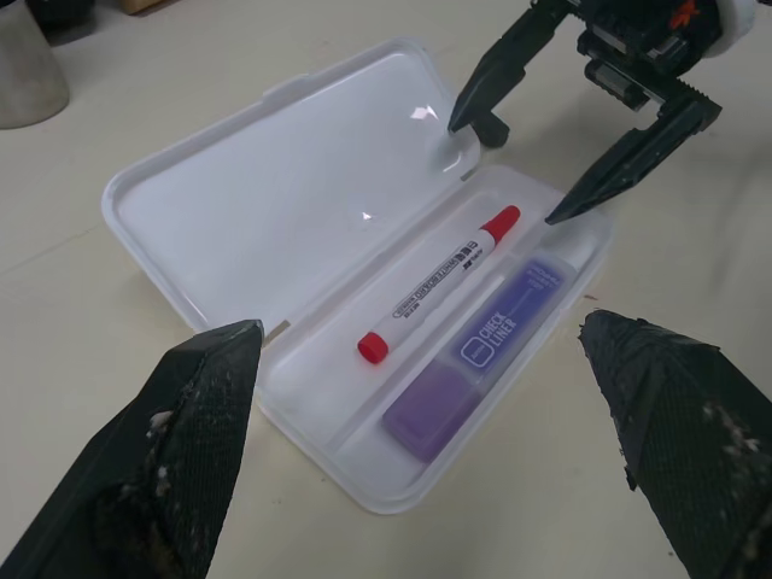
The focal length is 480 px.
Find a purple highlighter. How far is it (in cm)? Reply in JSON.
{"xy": [451, 386], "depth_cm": 19.6}
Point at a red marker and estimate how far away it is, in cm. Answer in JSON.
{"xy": [392, 331], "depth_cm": 22.4}
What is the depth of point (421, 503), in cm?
18.3
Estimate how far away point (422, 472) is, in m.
0.191
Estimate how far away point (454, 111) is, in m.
0.273
